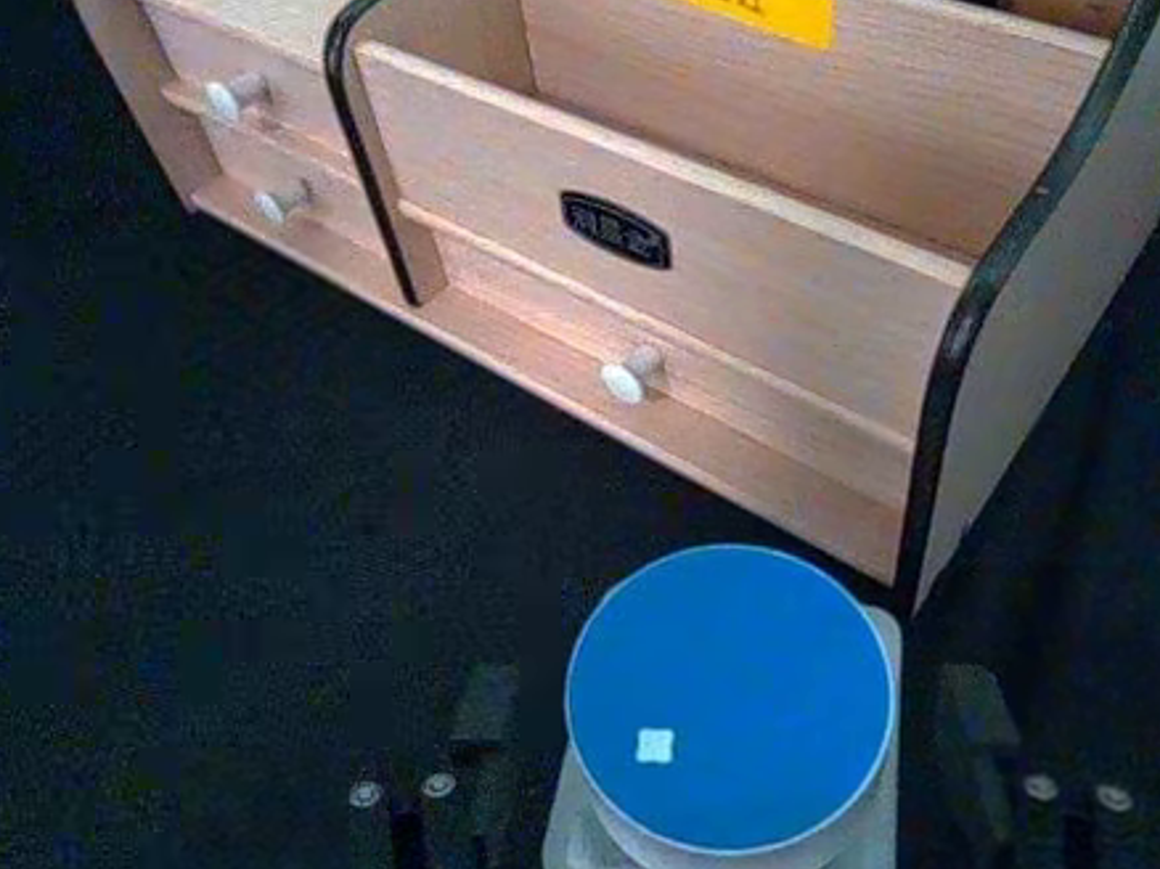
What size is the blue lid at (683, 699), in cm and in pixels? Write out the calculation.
Real span ~ 5.2 cm
Endpoints: (568, 699), (893, 699)
Span in pixels = 893 - 568 = 325 px
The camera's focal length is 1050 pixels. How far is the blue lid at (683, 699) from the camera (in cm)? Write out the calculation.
Depth = focal length * real span / span in pixels = 1050 * 5.2 / 325 = 16.8 cm
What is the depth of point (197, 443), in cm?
28.6
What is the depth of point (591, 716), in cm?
16.6
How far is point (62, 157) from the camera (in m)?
0.384
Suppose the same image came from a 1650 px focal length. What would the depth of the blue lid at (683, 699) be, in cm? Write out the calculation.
Depth = focal length * real span / span in pixels = 1650 * 5.2 / 325 = 26.4 cm
